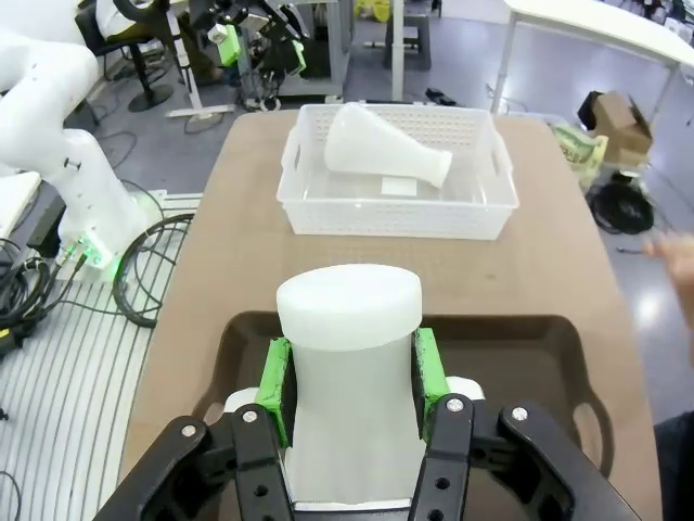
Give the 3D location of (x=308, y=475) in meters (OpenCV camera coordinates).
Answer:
(-0.016, 0.083, 0.145)

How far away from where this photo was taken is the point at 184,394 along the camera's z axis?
394 mm

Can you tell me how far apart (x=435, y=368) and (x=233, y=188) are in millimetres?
518

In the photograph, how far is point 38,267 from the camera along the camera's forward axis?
0.664 metres

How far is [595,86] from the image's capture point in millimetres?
2433

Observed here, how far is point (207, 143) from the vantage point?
2145 millimetres

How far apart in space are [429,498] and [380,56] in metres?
3.036

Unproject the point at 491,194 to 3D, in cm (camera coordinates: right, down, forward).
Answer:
(19.6, -10.5, 50.8)

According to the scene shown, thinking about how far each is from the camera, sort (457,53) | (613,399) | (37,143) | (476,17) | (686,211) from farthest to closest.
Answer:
(476,17) → (457,53) → (686,211) → (37,143) → (613,399)

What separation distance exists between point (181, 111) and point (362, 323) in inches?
108.40

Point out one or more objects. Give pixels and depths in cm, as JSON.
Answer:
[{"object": "flask", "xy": [385, 147], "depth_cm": 50.5}, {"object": "tray", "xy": [521, 359], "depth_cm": 39.5}]

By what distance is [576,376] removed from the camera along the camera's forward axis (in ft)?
1.174

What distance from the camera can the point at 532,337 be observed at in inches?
15.77

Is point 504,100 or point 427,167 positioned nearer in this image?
point 427,167

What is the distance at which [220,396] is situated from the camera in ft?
1.231

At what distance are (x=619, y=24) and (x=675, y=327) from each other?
1306mm

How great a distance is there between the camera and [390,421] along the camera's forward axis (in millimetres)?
137

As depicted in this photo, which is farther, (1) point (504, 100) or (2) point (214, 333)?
(1) point (504, 100)
